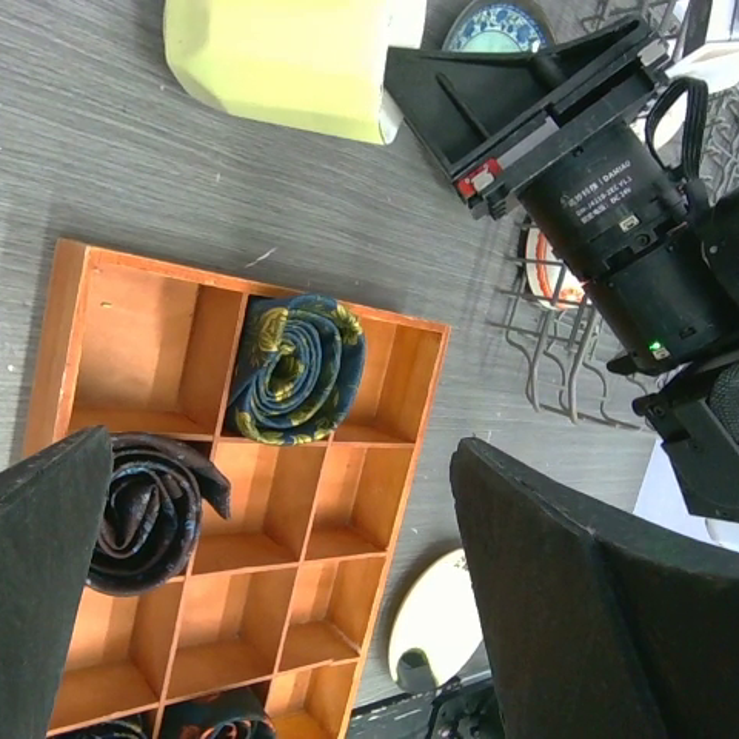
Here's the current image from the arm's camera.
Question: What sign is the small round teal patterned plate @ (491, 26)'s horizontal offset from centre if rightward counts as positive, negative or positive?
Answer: Positive

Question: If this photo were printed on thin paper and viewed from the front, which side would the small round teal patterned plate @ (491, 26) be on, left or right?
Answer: Right

